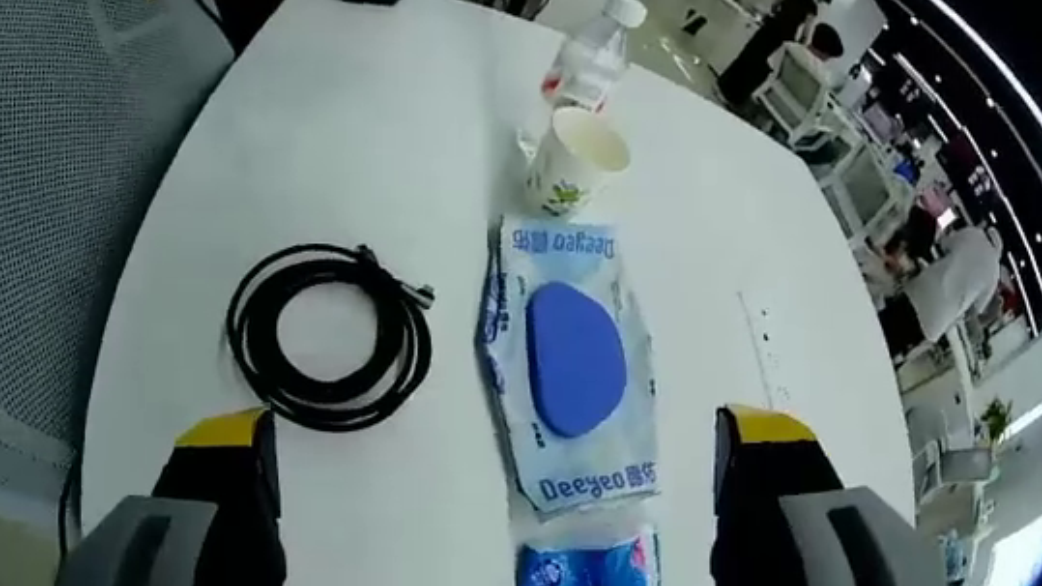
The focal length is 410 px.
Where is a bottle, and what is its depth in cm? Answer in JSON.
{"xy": [592, 58], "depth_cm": 30.5}
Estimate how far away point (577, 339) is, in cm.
27.9
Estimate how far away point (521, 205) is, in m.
0.35
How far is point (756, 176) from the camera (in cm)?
62.7
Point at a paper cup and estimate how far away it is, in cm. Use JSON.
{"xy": [584, 151], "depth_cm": 29.6}
